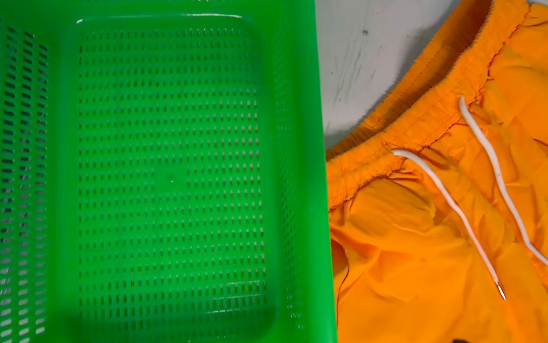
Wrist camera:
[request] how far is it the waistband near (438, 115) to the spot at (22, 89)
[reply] 37.5 centimeters
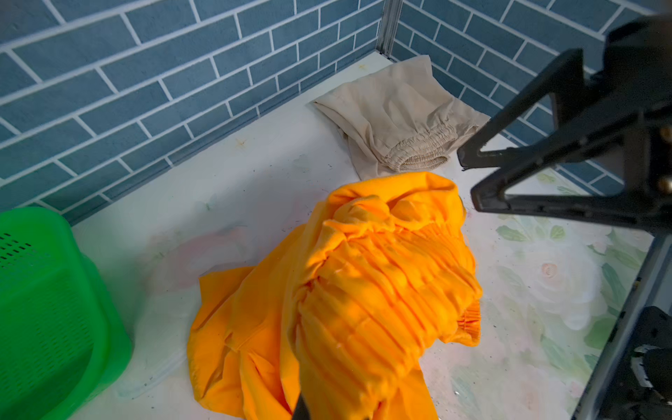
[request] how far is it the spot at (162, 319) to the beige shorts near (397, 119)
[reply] 53.3 centimeters
